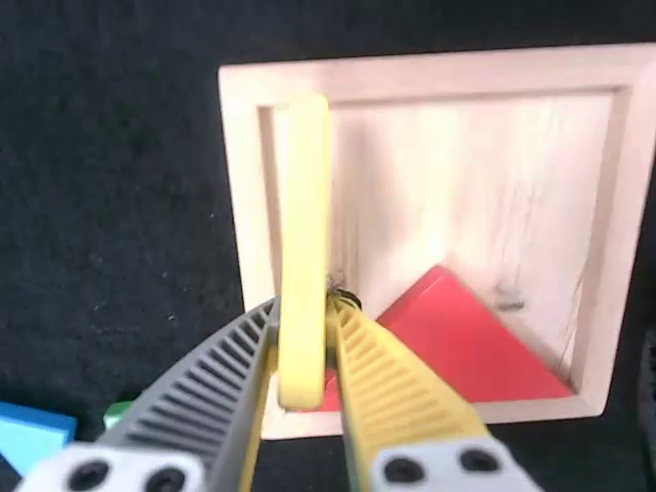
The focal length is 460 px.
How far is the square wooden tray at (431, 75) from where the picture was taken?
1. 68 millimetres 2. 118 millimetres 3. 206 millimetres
2. 118 millimetres
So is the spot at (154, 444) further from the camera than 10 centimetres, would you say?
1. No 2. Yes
1. No
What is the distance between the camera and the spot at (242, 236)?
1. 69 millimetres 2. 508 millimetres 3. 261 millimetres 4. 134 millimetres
4. 134 millimetres
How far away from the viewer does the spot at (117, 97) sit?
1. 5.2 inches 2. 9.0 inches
1. 5.2 inches
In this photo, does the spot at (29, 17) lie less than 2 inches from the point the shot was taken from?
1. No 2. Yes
1. No
